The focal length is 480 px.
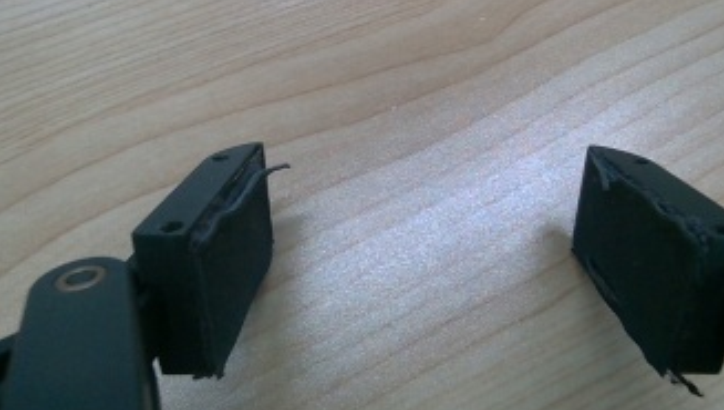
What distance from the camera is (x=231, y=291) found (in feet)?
0.25

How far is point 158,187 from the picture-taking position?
0.11 m

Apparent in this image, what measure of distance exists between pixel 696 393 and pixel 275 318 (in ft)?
0.27

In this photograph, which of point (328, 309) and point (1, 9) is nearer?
point (328, 309)

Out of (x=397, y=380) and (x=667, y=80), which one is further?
(x=667, y=80)

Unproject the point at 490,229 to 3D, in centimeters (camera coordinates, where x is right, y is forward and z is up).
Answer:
(2.9, 10.5, -0.5)

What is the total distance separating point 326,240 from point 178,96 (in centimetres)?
5.5

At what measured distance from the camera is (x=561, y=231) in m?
0.10

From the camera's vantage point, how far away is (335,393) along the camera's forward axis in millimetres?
93

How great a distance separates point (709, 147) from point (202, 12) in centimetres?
13.8

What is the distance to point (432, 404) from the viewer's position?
91 millimetres

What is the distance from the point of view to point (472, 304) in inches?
3.88

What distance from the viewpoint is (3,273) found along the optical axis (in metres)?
0.11

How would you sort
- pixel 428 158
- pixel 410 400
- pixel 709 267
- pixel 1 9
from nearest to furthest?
pixel 709 267 → pixel 410 400 → pixel 428 158 → pixel 1 9

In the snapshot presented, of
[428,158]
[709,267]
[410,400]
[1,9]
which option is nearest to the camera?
[709,267]

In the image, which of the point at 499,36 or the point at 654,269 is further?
the point at 499,36

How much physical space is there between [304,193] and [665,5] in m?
0.12

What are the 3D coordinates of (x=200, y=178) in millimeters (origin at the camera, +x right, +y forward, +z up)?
(-26, 80, 4)

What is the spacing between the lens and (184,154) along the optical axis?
0.380 ft

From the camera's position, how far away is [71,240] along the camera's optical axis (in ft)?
0.35

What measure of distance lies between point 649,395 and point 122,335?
9.2cm

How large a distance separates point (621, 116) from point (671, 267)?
0.06m

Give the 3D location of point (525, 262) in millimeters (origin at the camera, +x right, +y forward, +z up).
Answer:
(35, 102, -12)
